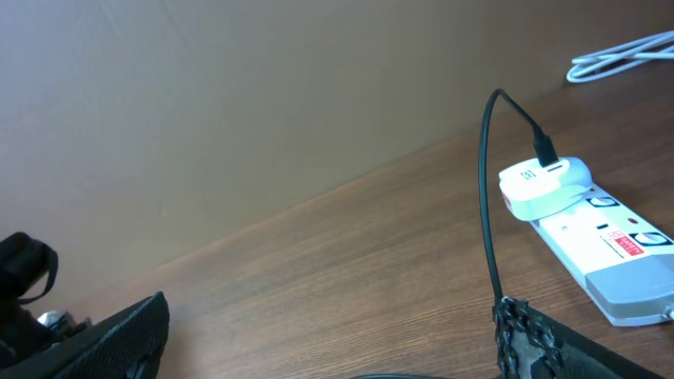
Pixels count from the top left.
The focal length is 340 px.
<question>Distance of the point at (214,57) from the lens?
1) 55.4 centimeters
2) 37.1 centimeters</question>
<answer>1</answer>
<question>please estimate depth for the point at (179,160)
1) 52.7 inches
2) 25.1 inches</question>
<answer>2</answer>
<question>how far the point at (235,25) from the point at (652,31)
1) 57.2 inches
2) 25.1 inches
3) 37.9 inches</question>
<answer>2</answer>
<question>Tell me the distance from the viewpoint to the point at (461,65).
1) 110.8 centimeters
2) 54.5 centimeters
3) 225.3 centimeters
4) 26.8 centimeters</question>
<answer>2</answer>
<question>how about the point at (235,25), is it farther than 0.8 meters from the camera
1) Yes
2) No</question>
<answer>2</answer>
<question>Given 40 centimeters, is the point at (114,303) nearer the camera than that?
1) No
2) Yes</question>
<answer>1</answer>
